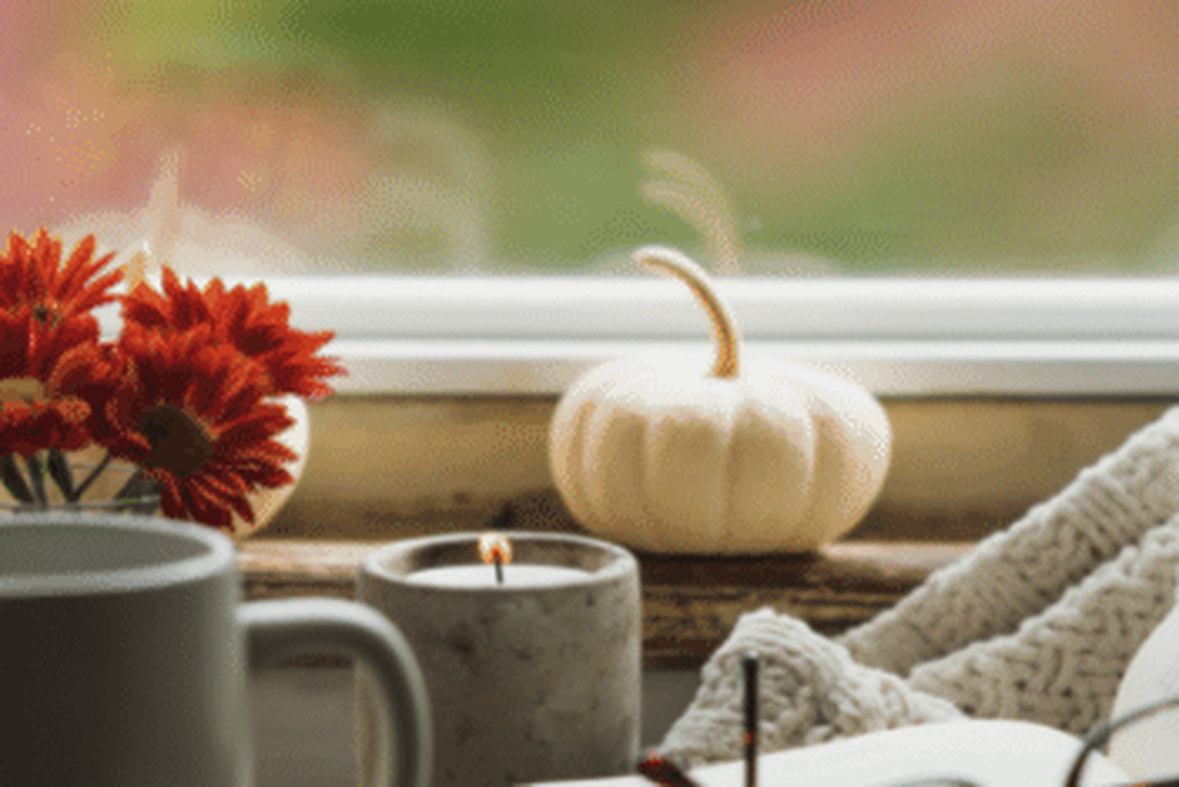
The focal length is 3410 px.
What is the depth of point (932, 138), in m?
1.25
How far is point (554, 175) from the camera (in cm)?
124.3
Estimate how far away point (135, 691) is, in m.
0.70
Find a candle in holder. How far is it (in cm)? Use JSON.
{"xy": [507, 681], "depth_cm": 87.4}
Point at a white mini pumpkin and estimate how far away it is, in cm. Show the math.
Location: (718, 447)
Endpoints: (554, 430), (885, 460)
Size in pixels = sqrt((885 - 554)^2 + (460 - 430)^2) = 332 px
Real size ≈ 10.6 cm
Distance = focal length * real size / size in pixels = 3410 * 10.6 / 332 = 108.9 cm
